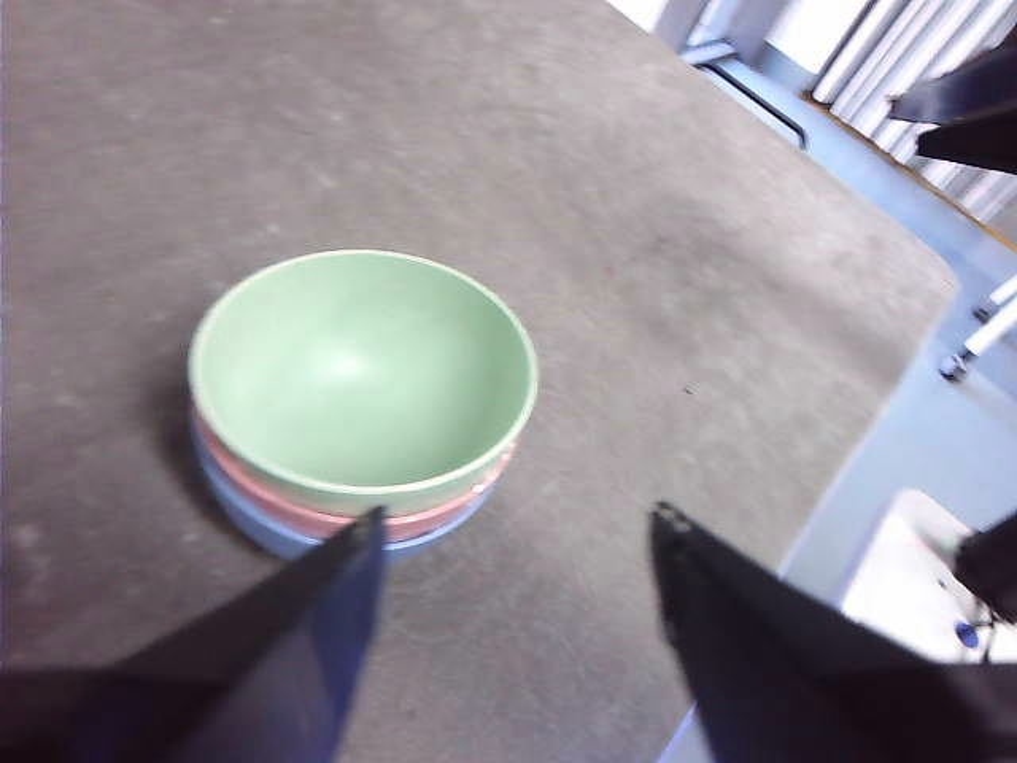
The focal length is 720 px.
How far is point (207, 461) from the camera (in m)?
0.313
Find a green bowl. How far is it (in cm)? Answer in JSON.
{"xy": [366, 377], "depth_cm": 42.1}
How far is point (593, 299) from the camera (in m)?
0.594
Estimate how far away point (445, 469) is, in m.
0.389
